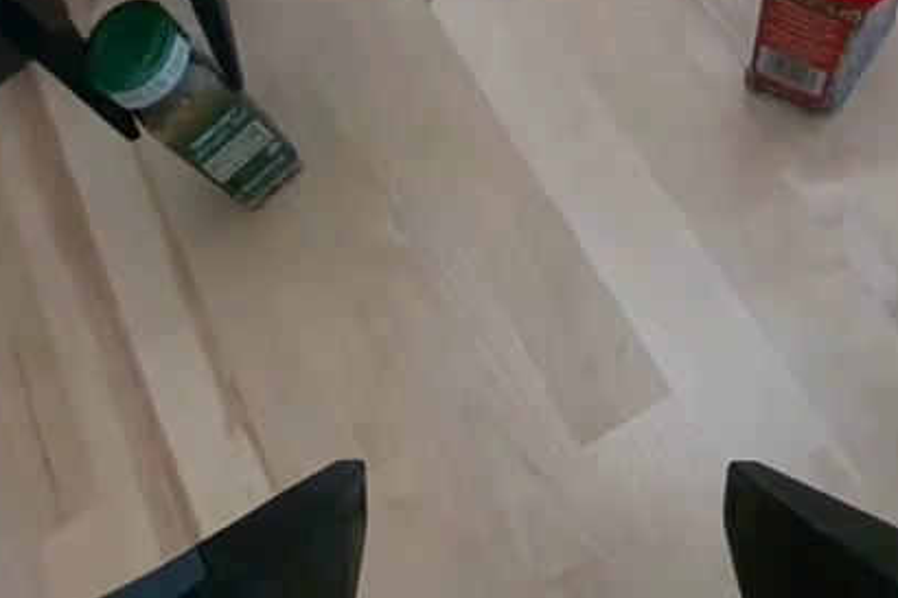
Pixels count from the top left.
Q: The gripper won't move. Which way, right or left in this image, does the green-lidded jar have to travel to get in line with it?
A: right
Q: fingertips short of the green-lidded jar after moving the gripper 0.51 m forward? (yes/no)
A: No
